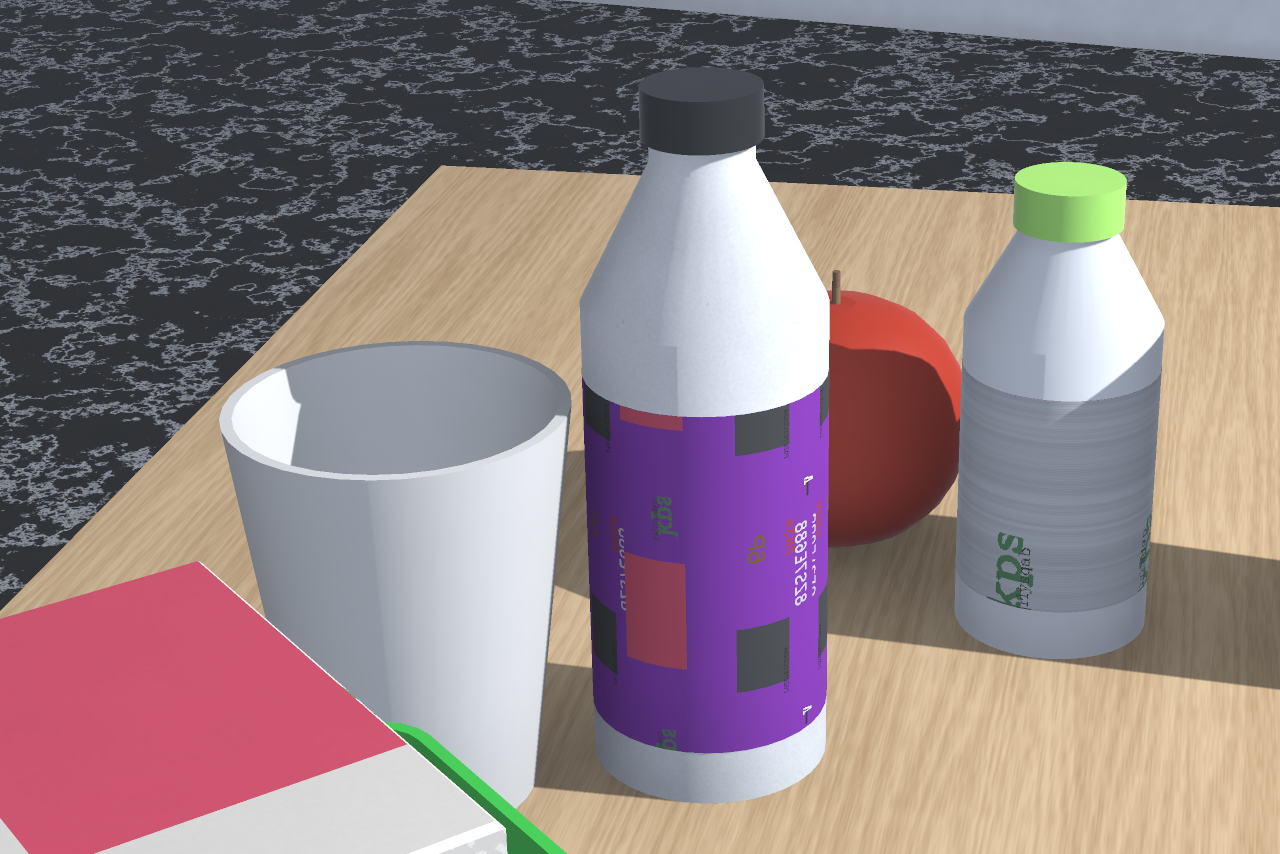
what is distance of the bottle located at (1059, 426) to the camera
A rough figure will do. 67 centimeters.
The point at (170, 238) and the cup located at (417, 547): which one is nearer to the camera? The cup located at (417, 547).
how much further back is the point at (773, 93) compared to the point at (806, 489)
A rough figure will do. 319 centimeters.
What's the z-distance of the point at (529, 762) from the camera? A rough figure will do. 63 centimeters.
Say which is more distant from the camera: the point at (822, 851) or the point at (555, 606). The point at (555, 606).
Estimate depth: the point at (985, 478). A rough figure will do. 68 centimeters.
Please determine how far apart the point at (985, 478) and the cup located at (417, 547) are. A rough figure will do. 19 centimeters.
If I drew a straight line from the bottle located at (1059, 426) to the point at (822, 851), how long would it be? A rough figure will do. 14 centimeters.
